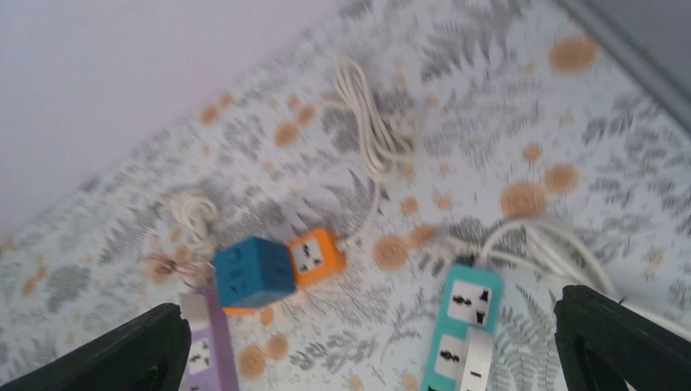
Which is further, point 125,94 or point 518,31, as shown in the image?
point 125,94

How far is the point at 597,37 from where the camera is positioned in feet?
1.216

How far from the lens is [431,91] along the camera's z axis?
1.424 feet

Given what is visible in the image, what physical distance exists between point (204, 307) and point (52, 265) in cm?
44.5

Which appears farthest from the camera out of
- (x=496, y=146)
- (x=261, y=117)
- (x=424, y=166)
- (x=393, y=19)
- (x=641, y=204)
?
(x=261, y=117)

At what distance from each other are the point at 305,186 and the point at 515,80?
0.931ft

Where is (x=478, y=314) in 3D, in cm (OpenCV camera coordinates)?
(11.6, 10.2, 30.7)

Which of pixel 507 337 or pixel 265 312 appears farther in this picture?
pixel 265 312

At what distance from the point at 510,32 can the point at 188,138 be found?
20.34 inches

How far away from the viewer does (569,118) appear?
356mm

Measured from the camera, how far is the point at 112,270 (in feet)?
1.905

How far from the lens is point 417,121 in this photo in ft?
1.394

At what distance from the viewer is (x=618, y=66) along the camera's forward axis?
353mm

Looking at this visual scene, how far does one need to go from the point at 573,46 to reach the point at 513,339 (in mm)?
316

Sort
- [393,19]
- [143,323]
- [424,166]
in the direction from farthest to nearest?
[393,19]
[424,166]
[143,323]

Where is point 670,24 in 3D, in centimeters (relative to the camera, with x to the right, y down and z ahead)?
(30.9, -16.7, 33.2)

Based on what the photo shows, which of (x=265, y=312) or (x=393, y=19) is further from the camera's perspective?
(x=393, y=19)

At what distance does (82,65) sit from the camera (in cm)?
49.5

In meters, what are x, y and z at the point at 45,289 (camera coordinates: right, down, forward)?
(-0.561, 0.169, 0.643)

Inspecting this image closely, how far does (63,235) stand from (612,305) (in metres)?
0.855

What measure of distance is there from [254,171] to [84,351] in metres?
0.463

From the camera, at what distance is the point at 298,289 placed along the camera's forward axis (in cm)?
41.0

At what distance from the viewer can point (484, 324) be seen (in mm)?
303
